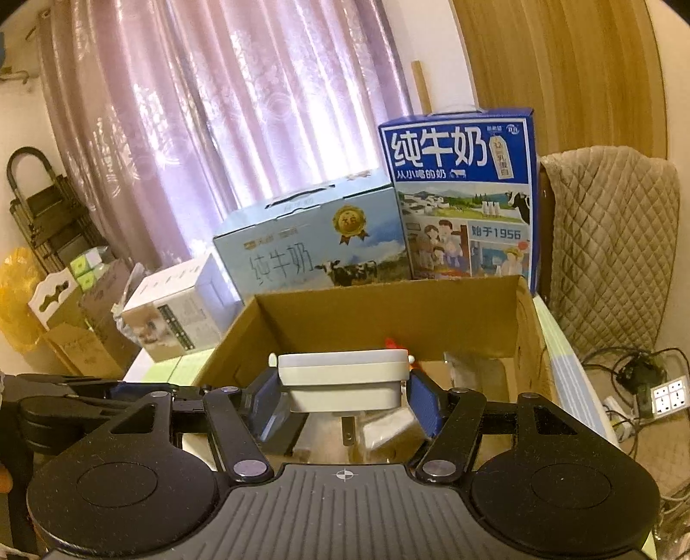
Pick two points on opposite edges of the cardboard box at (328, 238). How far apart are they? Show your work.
Real span ≈ 27.3 cm
Endpoints: (222, 261), (401, 223)
Apparent span = sqrt((401 - 222)^2 + (261 - 223)^2) = 183 px
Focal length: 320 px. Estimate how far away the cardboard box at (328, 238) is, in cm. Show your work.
Depth = focal length * real span / apparent span = 320 * 27.3 / 183 = 47.7 cm
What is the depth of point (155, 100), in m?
1.09
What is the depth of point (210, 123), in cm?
116.7
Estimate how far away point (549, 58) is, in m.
0.35
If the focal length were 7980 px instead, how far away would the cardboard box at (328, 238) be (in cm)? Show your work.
Depth = focal length * real span / apparent span = 7980 * 27.3 / 183 = 1190.5 cm
